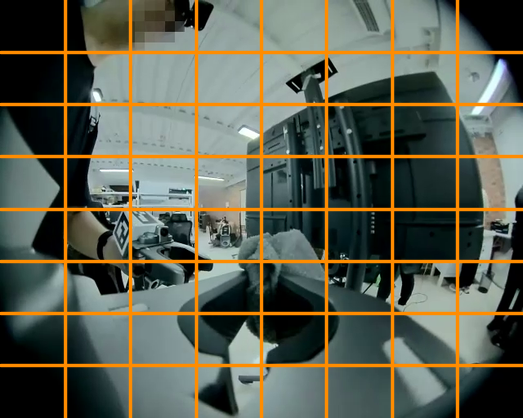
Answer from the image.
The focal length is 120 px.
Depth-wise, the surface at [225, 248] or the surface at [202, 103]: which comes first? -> That's the surface at [202, 103].
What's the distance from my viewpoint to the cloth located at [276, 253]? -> I'd say 0.10 m.
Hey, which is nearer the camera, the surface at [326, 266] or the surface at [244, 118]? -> Going with the surface at [326, 266].
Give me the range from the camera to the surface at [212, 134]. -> Depth: 2.45 m.
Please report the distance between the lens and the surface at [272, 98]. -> 1.56 m.
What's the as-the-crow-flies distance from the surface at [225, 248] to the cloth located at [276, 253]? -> I'd say 4.06 m.
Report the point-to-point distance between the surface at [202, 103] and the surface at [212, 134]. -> Around 0.93 m.
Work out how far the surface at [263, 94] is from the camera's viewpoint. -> About 1.47 m.
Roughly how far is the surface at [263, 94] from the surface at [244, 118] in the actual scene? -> It's about 0.68 m.
